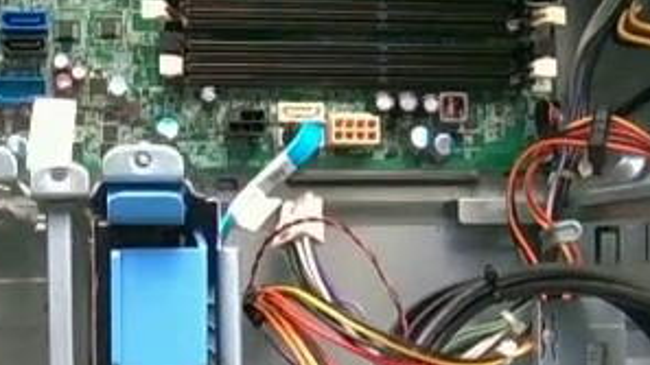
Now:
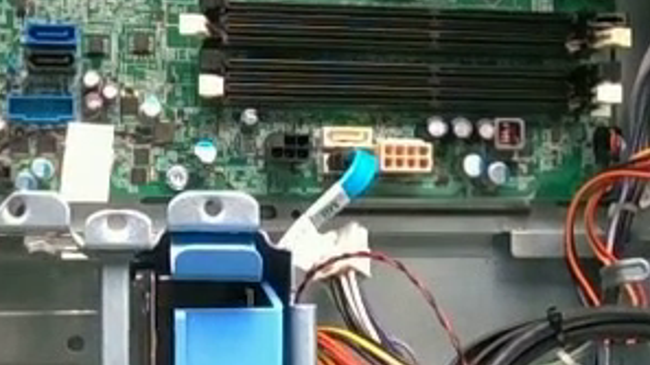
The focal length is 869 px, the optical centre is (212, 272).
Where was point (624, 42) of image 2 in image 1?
[559, 20]
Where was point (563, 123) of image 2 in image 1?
[506, 97]
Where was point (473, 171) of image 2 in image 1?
[420, 143]
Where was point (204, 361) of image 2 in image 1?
[137, 295]
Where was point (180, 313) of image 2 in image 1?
[115, 253]
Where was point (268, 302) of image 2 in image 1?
[195, 244]
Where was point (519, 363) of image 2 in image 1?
[460, 319]
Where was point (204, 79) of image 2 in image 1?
[164, 59]
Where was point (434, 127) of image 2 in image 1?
[381, 102]
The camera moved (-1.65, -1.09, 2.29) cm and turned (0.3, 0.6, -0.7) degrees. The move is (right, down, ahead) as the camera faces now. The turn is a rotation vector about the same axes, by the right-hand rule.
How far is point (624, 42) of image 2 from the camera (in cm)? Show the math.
Match in image 1: (559, 20)
Lens distortion: small
Without the rotation = (559, 20) rotated by (-0.3, -0.6, 0.7) degrees = (551, 30)
Shift in x = 551 - 624 = -73 px
Pixels from centre = 551 - 212 = 339 px
Depth = (focal length * move right - pixels from centre * move ahead) / shift = (869 * (-1.65) - 339 * 2.29) / (-73) = (-1433.85 - 776.31) / (-73) = -2210.16 / (-73) = 30.3 cm
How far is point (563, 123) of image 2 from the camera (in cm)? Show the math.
Match in image 1: (506, 97)
Lens distortion: small
Without the rotation = (506, 97) rotated by (-0.3, -0.6, 0.7) degrees = (498, 106)
Shift in x = 498 - 563 = -65 px
Pixels from centre = 498 - 212 = 286 px
Depth = (focal length * move right - pixels from centre * move ahead) / shift = (869 * (-1.65) - 286 * 2.29) / (-65) = (-1433.85 - 654.94) / (-65) = -2088.79 / (-65) = 32.1 cm
